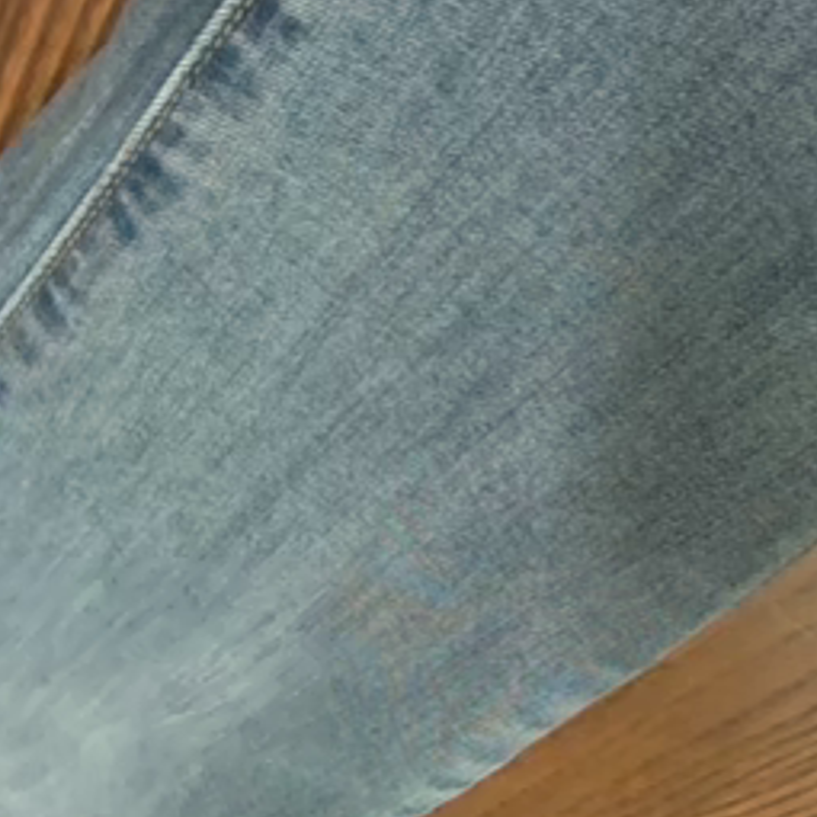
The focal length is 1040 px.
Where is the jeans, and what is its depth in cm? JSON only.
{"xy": [504, 261], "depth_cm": 16.9}
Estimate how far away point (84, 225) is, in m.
0.19
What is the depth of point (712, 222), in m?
0.15
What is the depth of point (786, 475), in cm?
16.8
